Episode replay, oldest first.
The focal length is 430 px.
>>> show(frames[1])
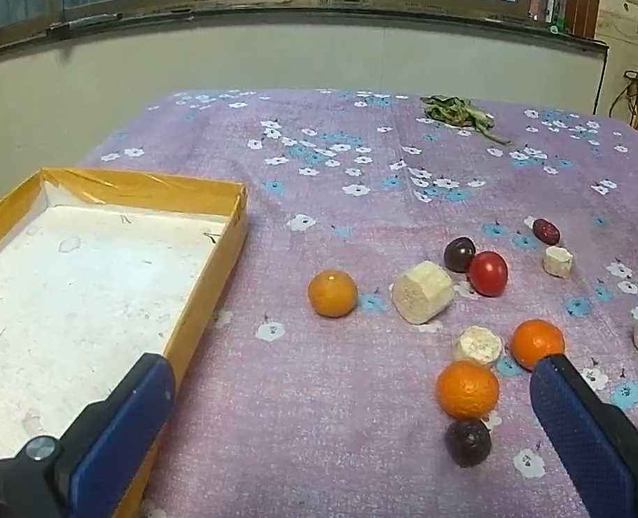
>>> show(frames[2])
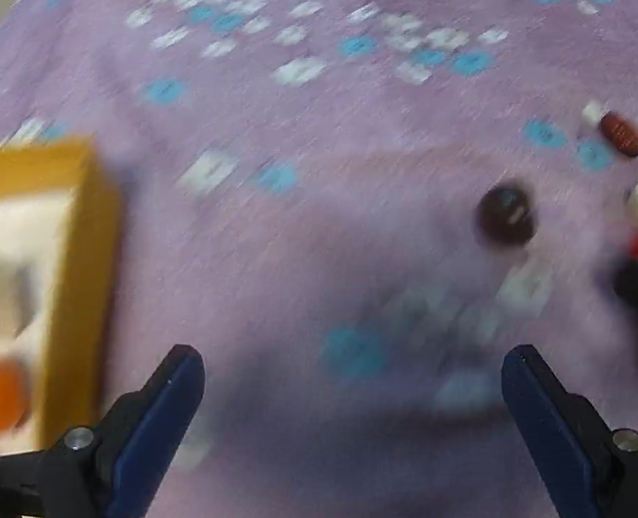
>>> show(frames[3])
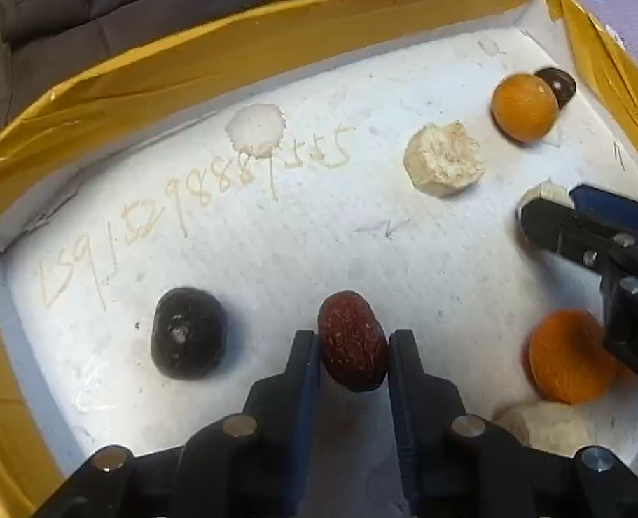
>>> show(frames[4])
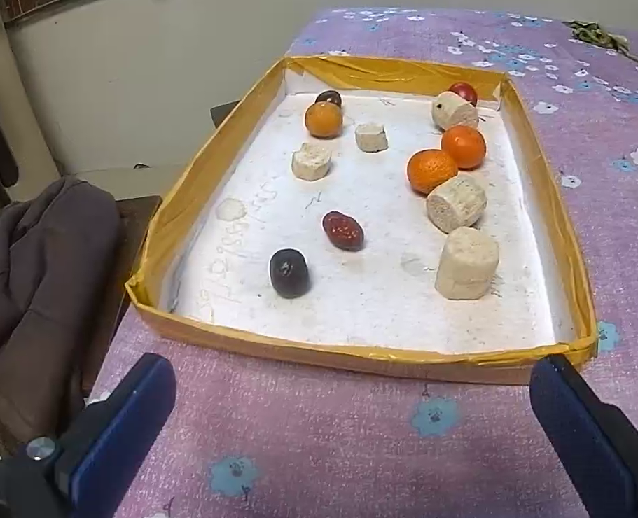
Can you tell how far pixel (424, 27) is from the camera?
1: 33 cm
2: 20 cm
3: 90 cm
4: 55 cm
4: 55 cm

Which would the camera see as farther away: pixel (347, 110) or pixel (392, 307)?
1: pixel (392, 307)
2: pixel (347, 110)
2: pixel (347, 110)

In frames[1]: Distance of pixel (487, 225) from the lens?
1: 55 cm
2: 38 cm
2: 38 cm

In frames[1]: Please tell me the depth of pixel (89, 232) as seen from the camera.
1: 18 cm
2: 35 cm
2: 35 cm

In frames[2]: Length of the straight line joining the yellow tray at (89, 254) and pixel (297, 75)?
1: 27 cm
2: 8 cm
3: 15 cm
3: 15 cm

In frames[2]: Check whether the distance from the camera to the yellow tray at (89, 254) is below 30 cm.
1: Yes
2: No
1: Yes

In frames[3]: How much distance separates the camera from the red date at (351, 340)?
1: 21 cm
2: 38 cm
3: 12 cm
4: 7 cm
3: 12 cm

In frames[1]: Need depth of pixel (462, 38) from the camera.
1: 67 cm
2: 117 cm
2: 117 cm

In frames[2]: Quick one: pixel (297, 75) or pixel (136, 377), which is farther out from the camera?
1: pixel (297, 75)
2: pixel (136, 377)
1: pixel (297, 75)

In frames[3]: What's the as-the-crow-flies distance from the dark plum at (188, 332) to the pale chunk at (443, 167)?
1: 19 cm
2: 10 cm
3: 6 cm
2: 10 cm

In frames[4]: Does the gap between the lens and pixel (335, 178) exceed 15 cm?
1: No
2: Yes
2: Yes

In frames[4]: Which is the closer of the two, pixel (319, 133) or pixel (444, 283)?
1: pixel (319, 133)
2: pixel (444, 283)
2: pixel (444, 283)

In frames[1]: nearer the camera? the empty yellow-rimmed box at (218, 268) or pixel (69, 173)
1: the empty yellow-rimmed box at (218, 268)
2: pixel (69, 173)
1: the empty yellow-rimmed box at (218, 268)

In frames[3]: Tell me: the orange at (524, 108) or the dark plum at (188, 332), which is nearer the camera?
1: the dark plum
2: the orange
1: the dark plum

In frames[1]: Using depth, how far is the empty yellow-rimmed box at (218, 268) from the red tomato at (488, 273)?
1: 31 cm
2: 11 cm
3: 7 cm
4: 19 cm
4: 19 cm

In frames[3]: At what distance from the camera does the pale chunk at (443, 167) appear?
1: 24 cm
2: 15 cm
2: 15 cm

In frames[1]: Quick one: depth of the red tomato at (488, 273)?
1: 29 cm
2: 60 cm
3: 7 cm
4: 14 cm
1: 29 cm

